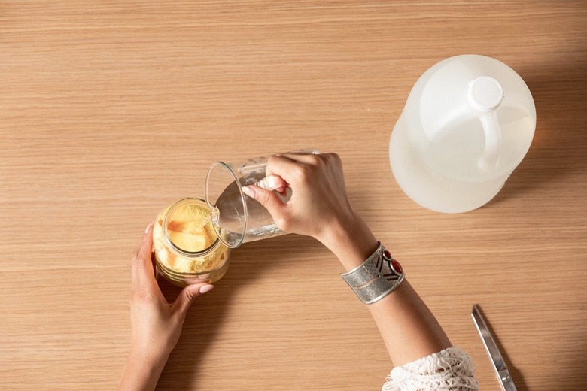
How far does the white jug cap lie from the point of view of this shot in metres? 0.903 metres
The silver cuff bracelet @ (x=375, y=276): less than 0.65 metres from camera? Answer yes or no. no
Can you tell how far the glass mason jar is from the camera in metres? 0.988 metres
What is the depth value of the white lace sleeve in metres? 0.918 metres
